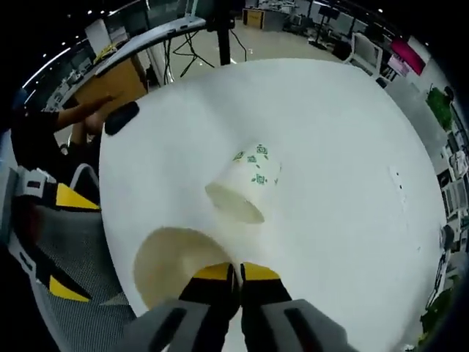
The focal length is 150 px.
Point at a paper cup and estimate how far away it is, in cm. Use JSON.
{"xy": [242, 192], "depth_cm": 13.7}
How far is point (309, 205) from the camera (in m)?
0.20
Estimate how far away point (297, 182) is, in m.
0.21
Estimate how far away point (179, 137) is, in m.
0.24
